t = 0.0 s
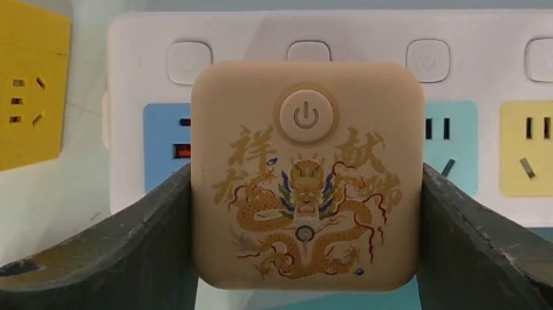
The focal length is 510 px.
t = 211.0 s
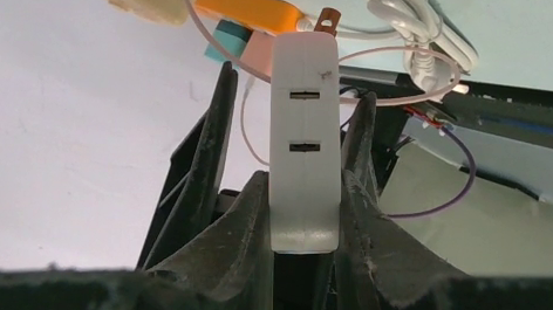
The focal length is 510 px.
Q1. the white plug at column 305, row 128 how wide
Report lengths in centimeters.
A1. 1.7

